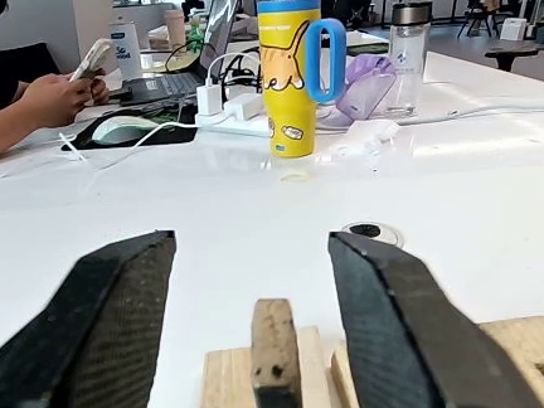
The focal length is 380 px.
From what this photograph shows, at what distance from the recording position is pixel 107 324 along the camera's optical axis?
60 mm

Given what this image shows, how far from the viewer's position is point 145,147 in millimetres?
652

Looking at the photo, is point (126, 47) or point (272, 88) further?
point (126, 47)

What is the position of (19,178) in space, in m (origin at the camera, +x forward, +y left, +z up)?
(0.558, 0.384, 0.039)

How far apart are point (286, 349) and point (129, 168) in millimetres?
538

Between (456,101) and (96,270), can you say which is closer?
(96,270)

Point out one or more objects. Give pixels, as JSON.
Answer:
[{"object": "tilted crossbar", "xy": [275, 365]}]

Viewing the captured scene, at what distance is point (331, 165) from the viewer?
541mm

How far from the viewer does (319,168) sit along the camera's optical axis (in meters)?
0.539

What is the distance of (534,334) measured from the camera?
0.782 feet

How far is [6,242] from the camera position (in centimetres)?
39.2

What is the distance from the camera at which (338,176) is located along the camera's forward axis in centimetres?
50.9

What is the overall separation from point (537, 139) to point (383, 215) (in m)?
0.332

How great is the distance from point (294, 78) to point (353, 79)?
0.230m

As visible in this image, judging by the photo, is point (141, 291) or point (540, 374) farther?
point (540, 374)

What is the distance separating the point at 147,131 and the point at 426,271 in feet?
2.297

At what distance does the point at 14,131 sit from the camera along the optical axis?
25.38 inches

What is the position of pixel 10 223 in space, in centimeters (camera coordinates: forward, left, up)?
(42.7, 30.5, -2.3)
